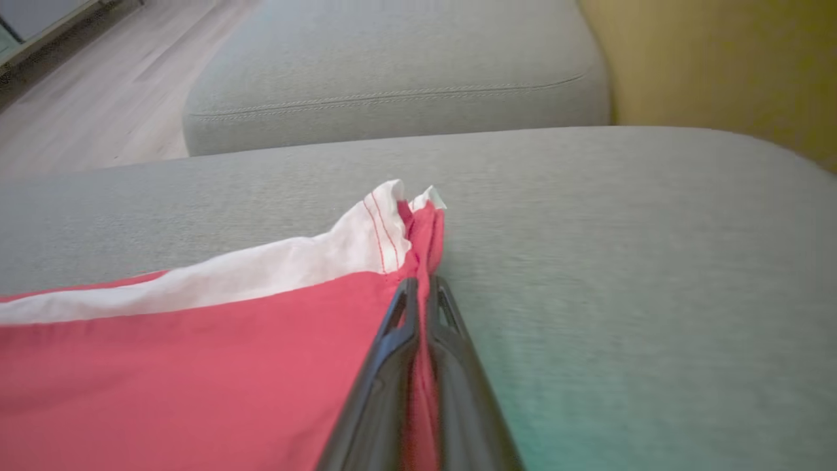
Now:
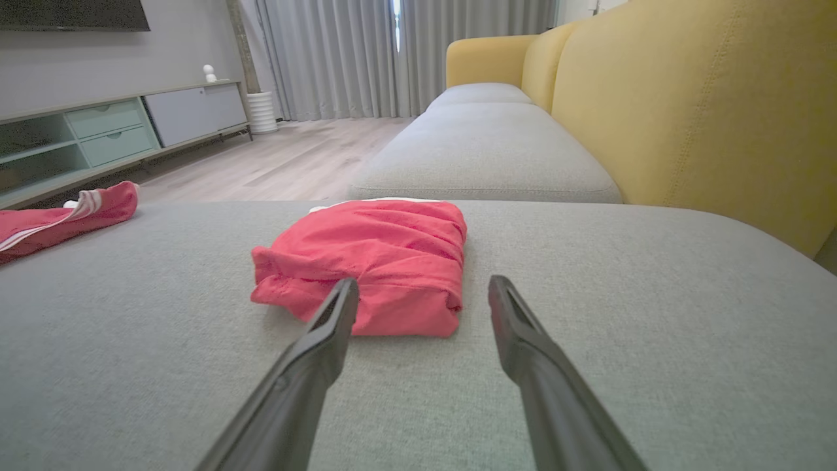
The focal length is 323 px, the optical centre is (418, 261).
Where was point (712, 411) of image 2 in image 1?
out of view
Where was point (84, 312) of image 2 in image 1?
out of view
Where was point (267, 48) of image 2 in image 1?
out of view
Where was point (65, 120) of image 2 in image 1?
out of view
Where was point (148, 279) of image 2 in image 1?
out of view
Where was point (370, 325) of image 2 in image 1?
out of view
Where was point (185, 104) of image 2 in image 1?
out of view
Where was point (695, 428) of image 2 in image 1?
out of view
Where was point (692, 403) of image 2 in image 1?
out of view
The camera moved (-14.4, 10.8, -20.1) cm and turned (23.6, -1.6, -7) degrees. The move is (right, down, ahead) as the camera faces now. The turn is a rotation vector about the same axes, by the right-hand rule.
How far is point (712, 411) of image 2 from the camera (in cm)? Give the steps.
Match in image 1: out of view, so can't triangulate
Estimated depth ≈ 17.4 cm
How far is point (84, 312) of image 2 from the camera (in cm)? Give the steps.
Match in image 1: out of view, so can't triangulate
Estimated depth ≈ 27.5 cm
